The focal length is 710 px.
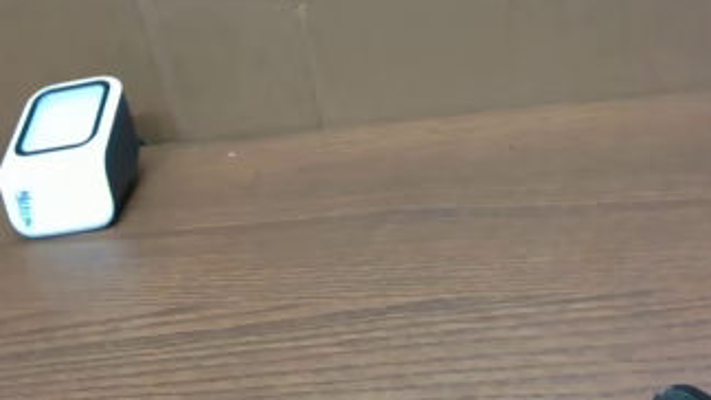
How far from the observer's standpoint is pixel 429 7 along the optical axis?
23.33 inches

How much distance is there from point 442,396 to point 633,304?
117mm

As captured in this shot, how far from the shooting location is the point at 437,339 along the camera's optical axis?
0.386 metres

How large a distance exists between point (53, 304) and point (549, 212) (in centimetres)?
33.8

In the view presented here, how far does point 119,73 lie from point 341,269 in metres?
0.347

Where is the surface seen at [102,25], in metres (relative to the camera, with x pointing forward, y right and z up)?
(0.646, -0.239, 0.164)

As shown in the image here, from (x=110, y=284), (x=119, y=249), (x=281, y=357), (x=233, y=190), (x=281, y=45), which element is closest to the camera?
(x=281, y=357)

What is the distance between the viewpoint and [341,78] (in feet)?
2.088

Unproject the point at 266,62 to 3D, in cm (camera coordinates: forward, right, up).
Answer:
(63.9, -8.2, 12.5)

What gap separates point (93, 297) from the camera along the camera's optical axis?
0.474m

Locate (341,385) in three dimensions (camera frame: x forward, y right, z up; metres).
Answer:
(0.367, -0.008, -0.094)

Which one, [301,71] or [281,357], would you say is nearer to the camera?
[281,357]

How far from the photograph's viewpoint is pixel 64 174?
0.534 m

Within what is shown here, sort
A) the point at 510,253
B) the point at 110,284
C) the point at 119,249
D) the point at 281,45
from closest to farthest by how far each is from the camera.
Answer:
the point at 510,253 → the point at 110,284 → the point at 119,249 → the point at 281,45

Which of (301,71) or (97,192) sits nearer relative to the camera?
(97,192)

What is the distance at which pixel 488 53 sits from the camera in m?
0.605

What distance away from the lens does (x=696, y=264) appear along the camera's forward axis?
0.405 meters

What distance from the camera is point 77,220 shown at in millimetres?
551

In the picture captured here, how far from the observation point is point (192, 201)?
57.6 cm

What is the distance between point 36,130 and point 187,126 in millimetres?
155

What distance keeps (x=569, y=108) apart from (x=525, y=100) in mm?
37

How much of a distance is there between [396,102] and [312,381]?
1.079ft

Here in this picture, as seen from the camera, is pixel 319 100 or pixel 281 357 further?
pixel 319 100
